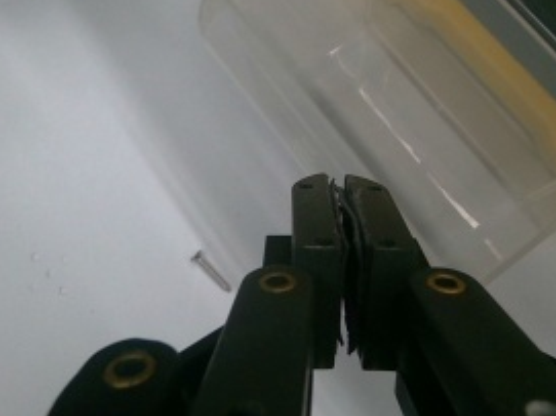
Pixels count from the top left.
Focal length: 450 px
- depth of the spot at pixel (538, 154) (cm): 22.1
- the spot at pixel (169, 257) depth from viewpoint (cm): 22.0
- the spot at pixel (171, 337) depth (from camera) (cm): 21.2
- measured depth of the spot at pixel (109, 318) (cm): 21.5
- the spot at pixel (169, 76) to the spot at pixel (171, 337) straight line (cm): 13.4
- lens-to-spot at pixel (548, 226) distance (cm): 21.3
